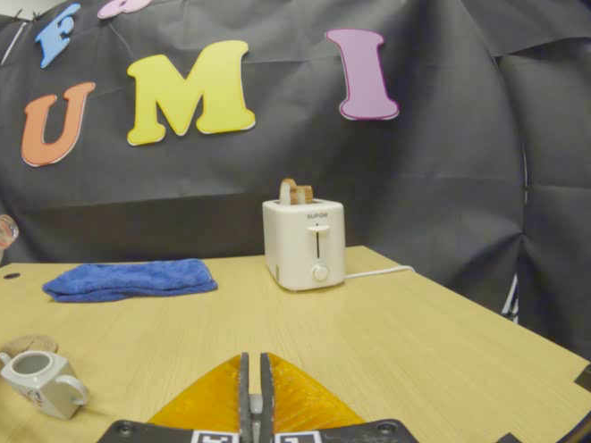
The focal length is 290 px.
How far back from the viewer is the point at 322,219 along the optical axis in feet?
1.62

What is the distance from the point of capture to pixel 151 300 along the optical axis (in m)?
0.47

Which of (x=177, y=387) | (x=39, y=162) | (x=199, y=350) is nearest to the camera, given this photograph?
(x=177, y=387)

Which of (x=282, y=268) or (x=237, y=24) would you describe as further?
(x=237, y=24)

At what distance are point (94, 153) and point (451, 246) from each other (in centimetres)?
107.2

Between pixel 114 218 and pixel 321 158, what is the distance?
606 millimetres

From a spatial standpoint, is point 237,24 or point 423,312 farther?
point 237,24

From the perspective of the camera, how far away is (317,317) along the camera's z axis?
0.41 meters

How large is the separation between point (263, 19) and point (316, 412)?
38.86 inches

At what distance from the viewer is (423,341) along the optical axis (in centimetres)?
30.6

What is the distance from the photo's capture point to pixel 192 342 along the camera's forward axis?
0.33 meters

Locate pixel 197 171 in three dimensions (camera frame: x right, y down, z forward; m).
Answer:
(-0.257, -0.151, 0.719)

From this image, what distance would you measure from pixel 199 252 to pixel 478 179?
793 millimetres

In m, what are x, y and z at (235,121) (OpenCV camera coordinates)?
(-0.151, -0.300, 0.705)

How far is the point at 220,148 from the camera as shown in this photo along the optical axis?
715mm

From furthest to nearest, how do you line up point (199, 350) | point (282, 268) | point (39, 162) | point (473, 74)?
1. point (39, 162)
2. point (473, 74)
3. point (282, 268)
4. point (199, 350)

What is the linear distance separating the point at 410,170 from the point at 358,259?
0.965ft

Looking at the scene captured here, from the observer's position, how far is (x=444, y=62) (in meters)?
0.60

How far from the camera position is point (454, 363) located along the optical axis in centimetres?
24.5

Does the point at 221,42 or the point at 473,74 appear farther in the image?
the point at 221,42

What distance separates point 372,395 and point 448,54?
0.88 metres

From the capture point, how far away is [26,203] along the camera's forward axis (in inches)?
25.35

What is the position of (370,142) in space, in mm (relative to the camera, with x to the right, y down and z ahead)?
(196, -228, 694)
